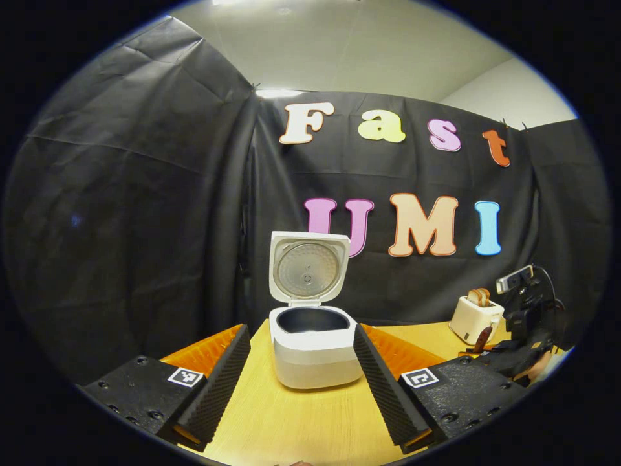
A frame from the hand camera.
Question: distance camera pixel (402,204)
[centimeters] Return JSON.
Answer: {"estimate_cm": 79.5}

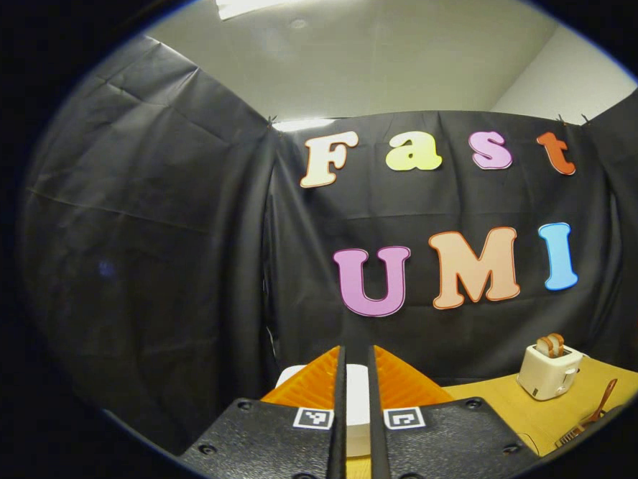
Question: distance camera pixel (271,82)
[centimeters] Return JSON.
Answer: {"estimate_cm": 117.6}

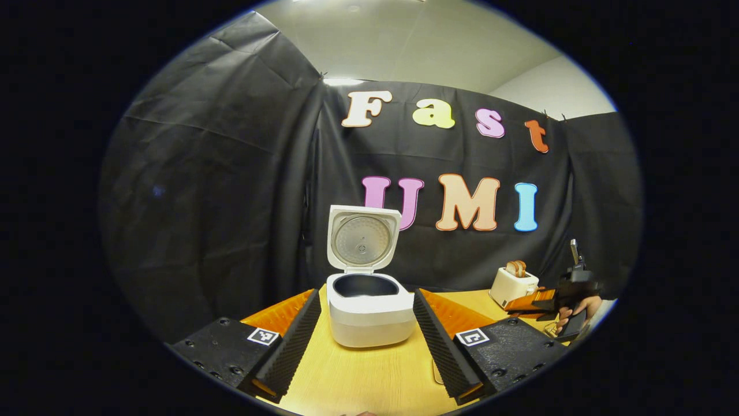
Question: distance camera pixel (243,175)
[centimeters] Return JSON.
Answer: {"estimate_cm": 46.6}

